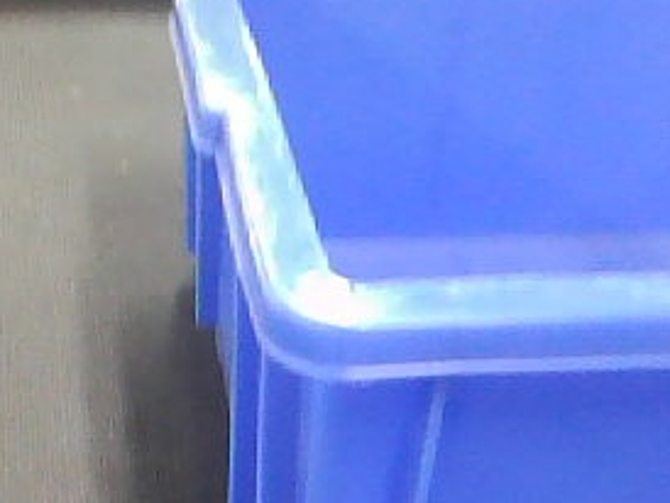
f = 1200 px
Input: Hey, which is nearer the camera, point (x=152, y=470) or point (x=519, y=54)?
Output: Point (x=152, y=470)
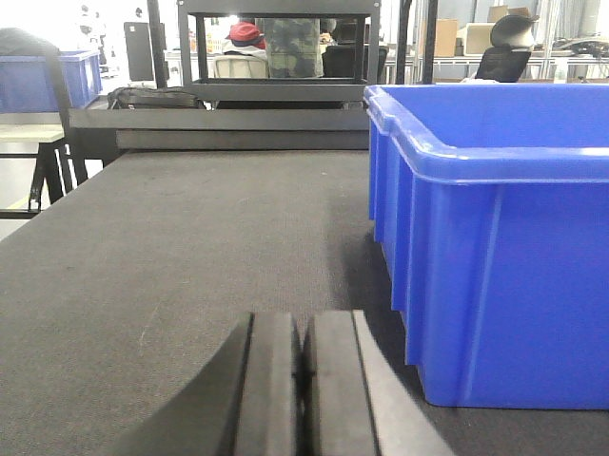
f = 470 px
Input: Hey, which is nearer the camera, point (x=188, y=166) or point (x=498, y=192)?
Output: Point (x=498, y=192)
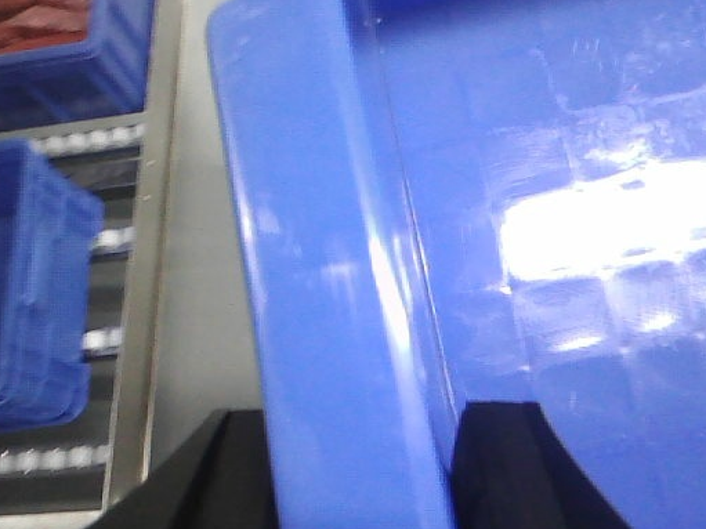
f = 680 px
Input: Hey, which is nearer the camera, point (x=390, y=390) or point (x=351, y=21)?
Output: Point (x=390, y=390)
